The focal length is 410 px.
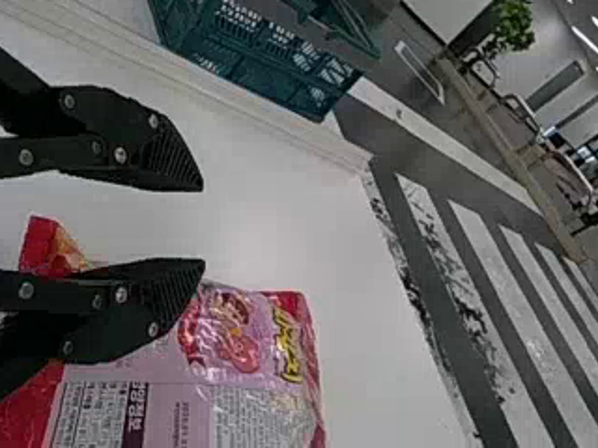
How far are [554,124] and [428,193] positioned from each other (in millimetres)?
9245

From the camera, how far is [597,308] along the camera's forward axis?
4.65 meters

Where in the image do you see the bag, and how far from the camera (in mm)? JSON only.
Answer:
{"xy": [238, 344], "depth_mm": 281}

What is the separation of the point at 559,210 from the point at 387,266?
22.476 feet

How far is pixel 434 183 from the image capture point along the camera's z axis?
3.39 metres

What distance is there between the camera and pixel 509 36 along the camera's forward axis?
25.299 ft

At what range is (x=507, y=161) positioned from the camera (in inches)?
253.21

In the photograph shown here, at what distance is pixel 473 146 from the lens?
534.0 cm

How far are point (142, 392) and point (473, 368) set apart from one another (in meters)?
2.19

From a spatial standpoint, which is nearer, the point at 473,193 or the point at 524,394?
the point at 524,394

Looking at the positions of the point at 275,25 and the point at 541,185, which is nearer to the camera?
the point at 275,25

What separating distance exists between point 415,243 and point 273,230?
2.15 m

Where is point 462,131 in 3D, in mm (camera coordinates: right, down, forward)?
(2266, -1283, 5442)

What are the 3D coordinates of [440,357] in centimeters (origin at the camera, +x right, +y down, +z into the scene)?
(68.8, 65.2, 192.7)

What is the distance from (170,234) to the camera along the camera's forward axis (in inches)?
15.34

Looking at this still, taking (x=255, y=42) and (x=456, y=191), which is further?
(x=456, y=191)

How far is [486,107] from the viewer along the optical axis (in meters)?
7.57

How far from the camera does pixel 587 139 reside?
33.735 ft
